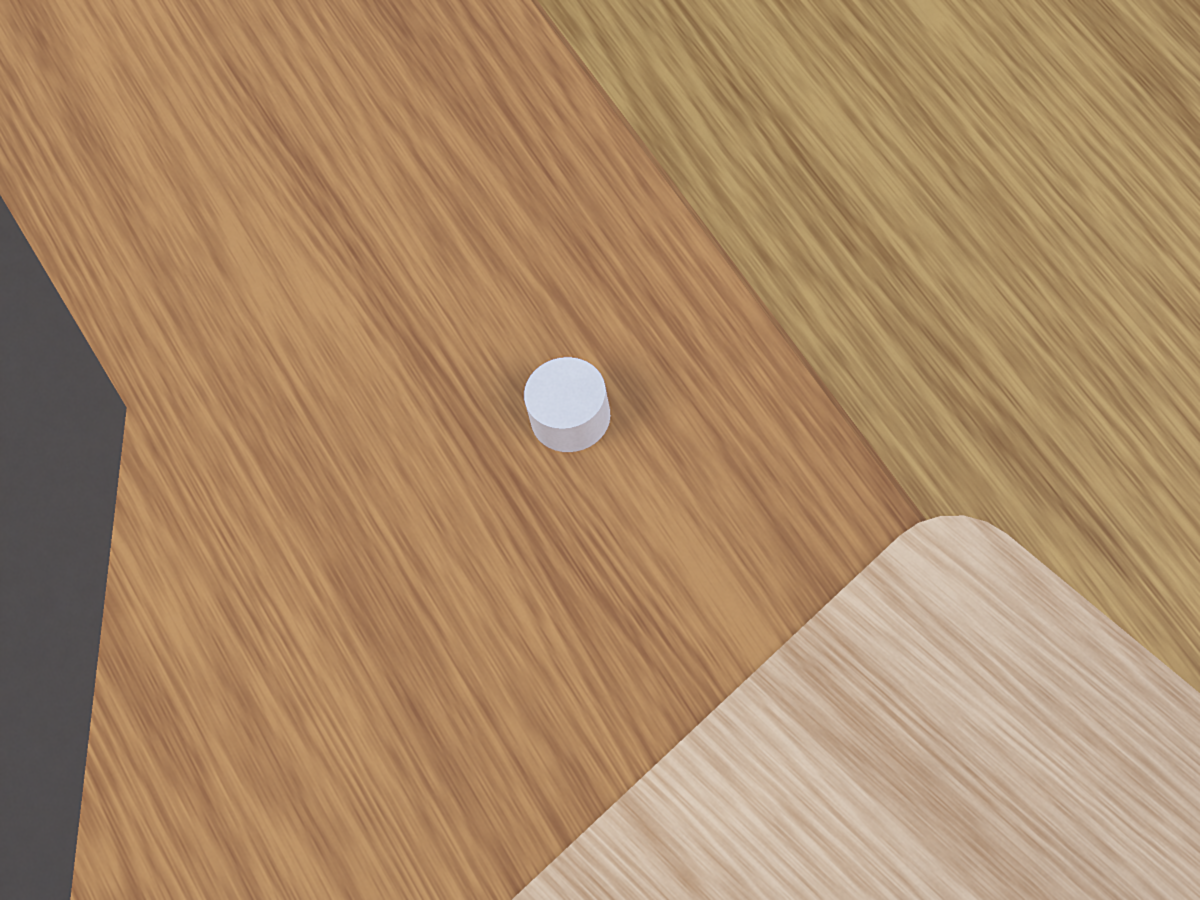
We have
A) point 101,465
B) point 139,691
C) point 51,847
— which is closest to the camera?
point 51,847

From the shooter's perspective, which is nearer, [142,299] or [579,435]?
[579,435]

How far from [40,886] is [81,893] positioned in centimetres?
16.3

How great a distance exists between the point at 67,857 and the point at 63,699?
0.02 metres

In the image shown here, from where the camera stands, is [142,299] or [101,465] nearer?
[101,465]

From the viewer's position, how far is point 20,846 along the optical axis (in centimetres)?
32.0

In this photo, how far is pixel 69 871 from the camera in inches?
13.41

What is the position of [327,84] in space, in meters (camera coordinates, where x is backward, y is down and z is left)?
(-0.583, -0.096, 0.072)

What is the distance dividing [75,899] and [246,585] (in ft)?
0.26

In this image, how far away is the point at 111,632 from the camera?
514 millimetres

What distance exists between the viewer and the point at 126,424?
0.54 meters

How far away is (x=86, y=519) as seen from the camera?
357 millimetres

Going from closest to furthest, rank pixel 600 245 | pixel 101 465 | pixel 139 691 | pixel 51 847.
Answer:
1. pixel 51 847
2. pixel 101 465
3. pixel 139 691
4. pixel 600 245

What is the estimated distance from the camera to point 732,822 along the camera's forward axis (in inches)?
18.73

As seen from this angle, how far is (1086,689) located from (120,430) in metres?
0.22

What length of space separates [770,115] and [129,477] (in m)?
1.07

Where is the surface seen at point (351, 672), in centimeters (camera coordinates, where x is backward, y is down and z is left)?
(-50.3, 5.0, 5.6)

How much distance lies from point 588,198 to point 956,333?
92.3cm

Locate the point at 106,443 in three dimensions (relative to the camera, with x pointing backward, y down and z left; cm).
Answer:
(-36.9, -0.1, 8.2)

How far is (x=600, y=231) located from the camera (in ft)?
1.81

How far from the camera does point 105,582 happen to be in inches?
14.38

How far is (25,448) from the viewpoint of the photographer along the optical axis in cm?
33.1
